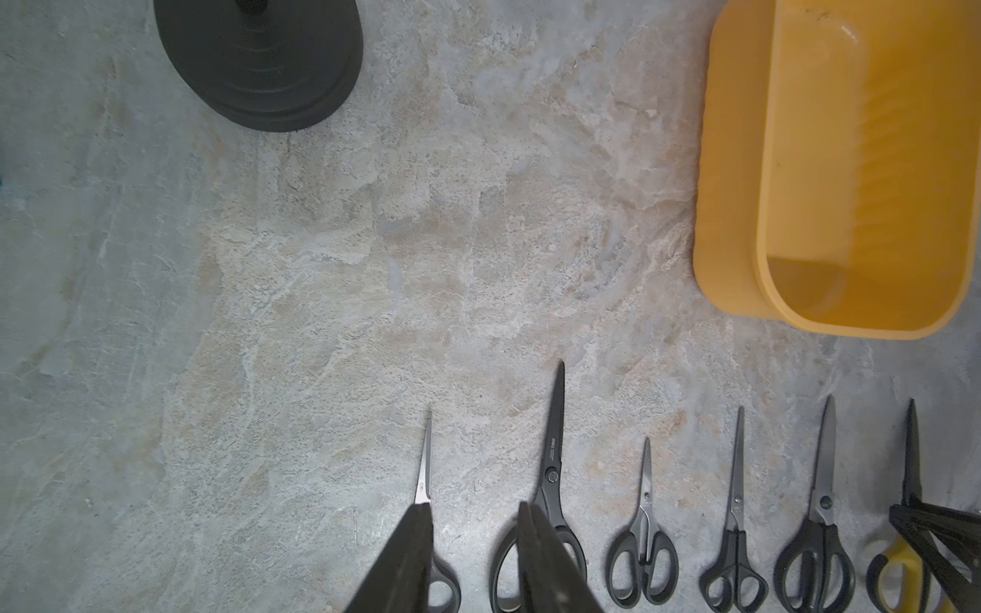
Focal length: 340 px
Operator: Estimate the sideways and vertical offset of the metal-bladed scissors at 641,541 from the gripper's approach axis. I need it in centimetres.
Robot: Right: 12.0 centimeters, down: 17.1 centimeters
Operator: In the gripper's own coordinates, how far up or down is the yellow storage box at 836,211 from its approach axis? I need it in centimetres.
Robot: Up: 3.2 centimeters
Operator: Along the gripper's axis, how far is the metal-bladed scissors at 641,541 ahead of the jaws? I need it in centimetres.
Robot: 9.5 centimeters
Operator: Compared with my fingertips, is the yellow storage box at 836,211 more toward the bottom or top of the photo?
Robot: Top
